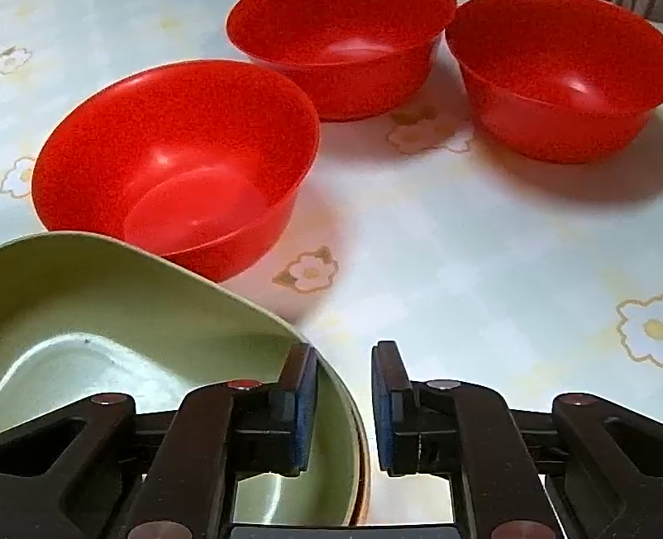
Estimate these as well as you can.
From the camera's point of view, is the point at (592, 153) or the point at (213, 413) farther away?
The point at (592, 153) lies farther out.
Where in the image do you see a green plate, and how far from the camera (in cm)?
(41, 345), 19.3cm
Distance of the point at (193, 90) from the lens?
It's roughly 27.0cm from the lens.
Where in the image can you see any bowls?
(561, 70)
